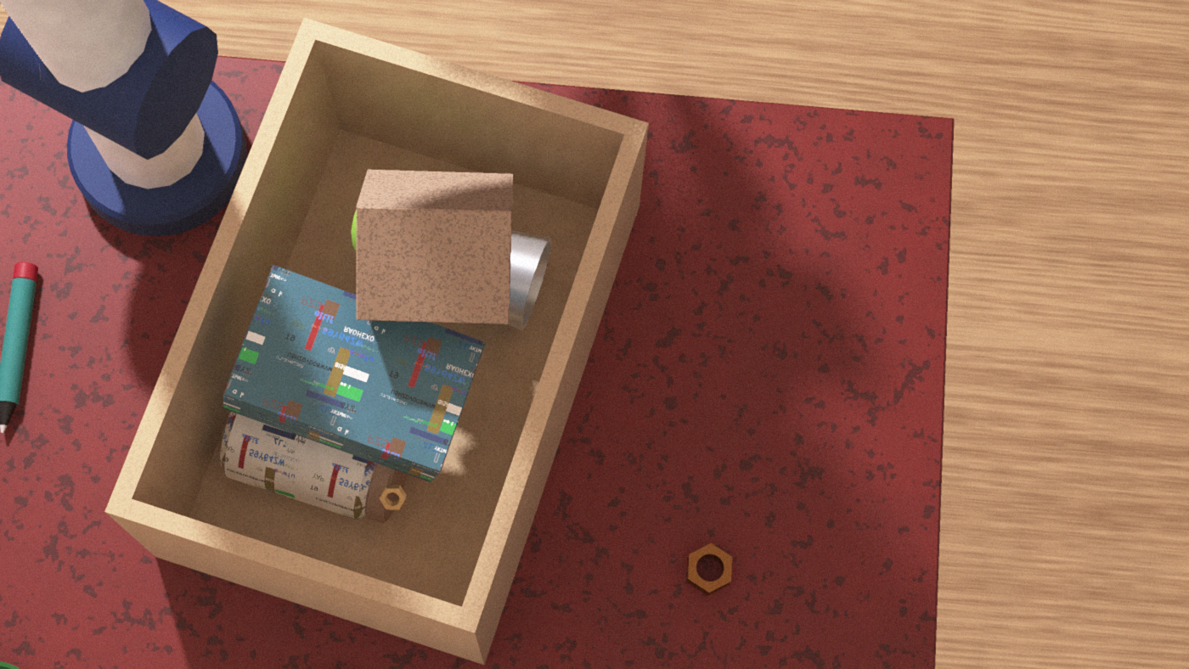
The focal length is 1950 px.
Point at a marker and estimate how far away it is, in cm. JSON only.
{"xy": [16, 339], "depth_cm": 149.0}
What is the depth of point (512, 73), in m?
2.58
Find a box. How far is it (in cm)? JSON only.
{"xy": [352, 376], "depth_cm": 134.1}
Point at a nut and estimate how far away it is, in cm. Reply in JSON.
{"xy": [390, 503], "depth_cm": 139.9}
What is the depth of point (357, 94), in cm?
147.5
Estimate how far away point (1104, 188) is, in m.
2.54
